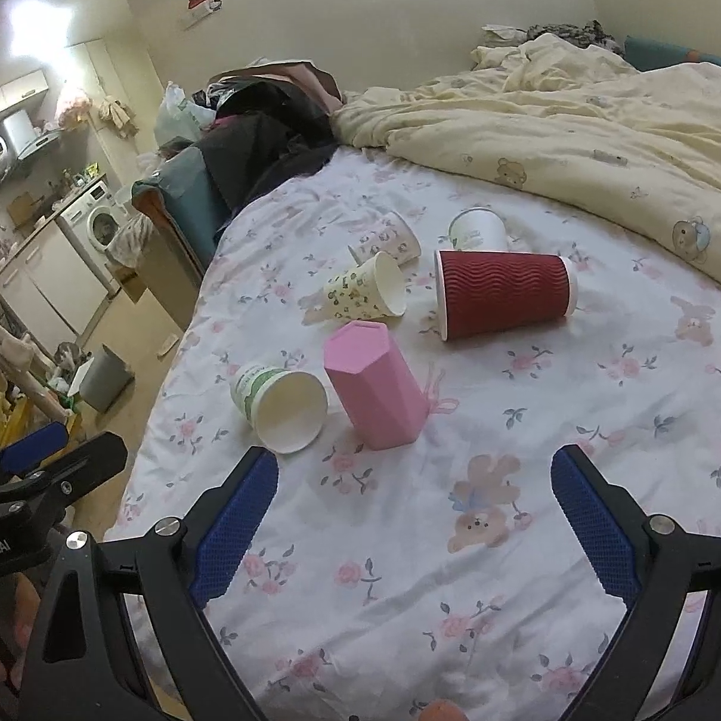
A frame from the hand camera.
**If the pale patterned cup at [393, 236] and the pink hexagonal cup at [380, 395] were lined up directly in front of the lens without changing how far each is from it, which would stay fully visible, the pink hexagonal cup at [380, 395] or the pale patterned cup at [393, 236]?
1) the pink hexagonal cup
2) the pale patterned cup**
1

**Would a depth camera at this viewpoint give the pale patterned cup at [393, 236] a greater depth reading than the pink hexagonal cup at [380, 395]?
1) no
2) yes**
2

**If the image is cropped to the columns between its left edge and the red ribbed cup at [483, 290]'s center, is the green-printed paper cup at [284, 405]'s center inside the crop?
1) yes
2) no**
1

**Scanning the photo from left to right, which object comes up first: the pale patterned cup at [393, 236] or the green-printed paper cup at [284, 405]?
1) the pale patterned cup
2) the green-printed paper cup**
2

